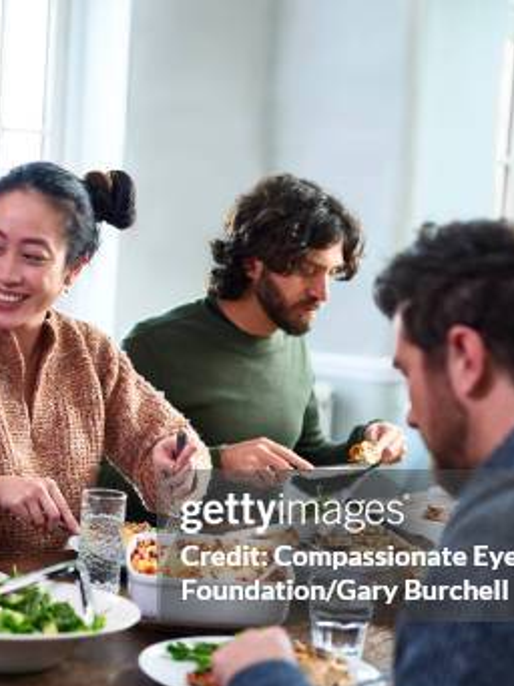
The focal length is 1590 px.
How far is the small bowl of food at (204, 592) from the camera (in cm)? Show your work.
Endpoints: (127, 577), (290, 591)
True span: about 20.7 cm
Span in the image = sqrt((290 - 127)^2 + (591 - 577)^2) = 164 px
Distance from the camera = focal length * true span / span in the image = 1590 * 20.7 / 164 = 200.7 cm
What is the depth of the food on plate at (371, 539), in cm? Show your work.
Endpoints: (311, 541), (413, 542)
True span: about 14.9 cm
Span in the image = sqrt((413 - 311)^2 + (542 - 541)^2) = 102 px
Distance from the camera = focal length * true span / span in the image = 1590 * 14.9 / 102 = 232.3 cm
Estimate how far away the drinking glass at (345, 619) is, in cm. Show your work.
Endpoints: (343, 570), (343, 657)
True span: about 10.5 cm
Span in the image = 657 - 570 = 87 px
Distance from the camera = focal length * true span / span in the image = 1590 * 10.5 / 87 = 191.9 cm
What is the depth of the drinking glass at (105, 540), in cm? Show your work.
Endpoints: (104, 488), (98, 589)
True span: about 13.5 cm
Span in the image = sqrt((104 - 98)^2 + (589 - 488)^2) = 101 px
Distance from the camera = focal length * true span / span in the image = 1590 * 13.5 / 101 = 212.5 cm
